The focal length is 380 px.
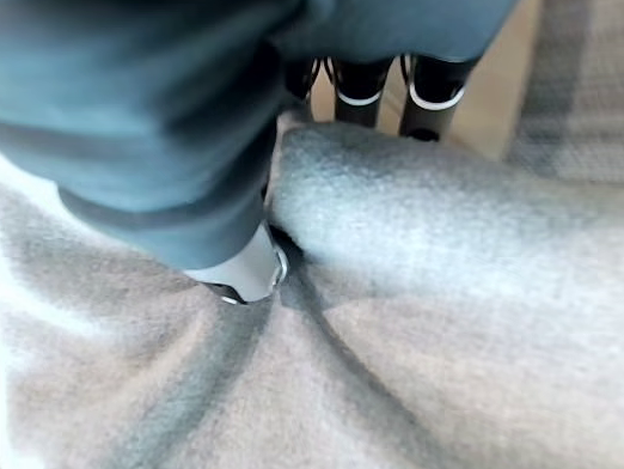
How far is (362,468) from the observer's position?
8.3 centimetres

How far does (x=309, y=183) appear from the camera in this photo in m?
0.10

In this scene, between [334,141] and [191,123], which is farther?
[334,141]

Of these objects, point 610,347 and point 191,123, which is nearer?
point 191,123

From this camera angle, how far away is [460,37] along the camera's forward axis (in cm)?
8.4

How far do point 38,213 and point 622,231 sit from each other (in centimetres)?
14.3

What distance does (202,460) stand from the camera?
3.34 inches

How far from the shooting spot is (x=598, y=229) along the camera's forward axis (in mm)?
84

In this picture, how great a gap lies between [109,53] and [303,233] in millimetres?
67

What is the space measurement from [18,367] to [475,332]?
124mm

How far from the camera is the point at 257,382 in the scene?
0.10 metres

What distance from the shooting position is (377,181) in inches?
3.73

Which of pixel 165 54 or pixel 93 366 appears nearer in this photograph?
pixel 165 54

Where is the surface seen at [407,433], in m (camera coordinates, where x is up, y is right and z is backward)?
(-0.046, 0.022, -0.088)

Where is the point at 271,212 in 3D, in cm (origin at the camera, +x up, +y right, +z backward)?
(0.6, -1.1, -10.5)

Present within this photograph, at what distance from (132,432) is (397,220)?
0.08m

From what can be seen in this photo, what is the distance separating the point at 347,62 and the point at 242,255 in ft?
0.20

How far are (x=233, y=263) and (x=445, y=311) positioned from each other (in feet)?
0.17

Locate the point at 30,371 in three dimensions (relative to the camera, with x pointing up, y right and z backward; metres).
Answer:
(-0.039, -0.080, -0.098)

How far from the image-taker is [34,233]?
0.338 ft

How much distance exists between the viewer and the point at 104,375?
0.319 ft
